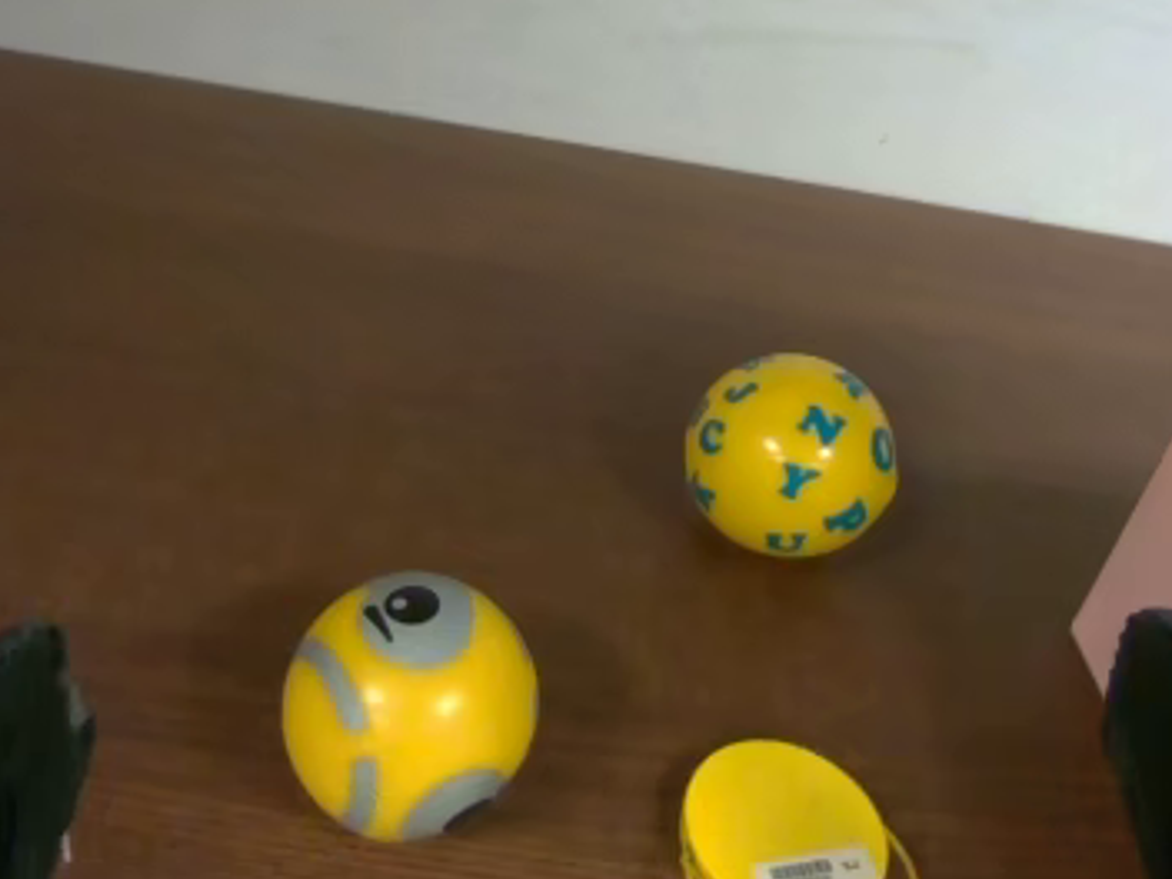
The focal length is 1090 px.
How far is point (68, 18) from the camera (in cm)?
60.3
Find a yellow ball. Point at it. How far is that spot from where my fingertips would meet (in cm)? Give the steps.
Where the fingertips would meet: at (596, 675), depth ≈ 9.5 cm
Yellow ball: at (414, 670), depth ≈ 22.7 cm
Forward = object depth − fingertip depth = 22.7 − 9.5 = 13.2 cm
Right of the fingertips ≈ -4.0 cm
Down from the fingertips ≈ 4.6 cm
Distance = √(forward² + right² + down²) = √(13.2² + (-4.0)² + 4.6²) = 14.5 cm
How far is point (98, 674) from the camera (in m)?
0.278
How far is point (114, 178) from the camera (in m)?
0.505
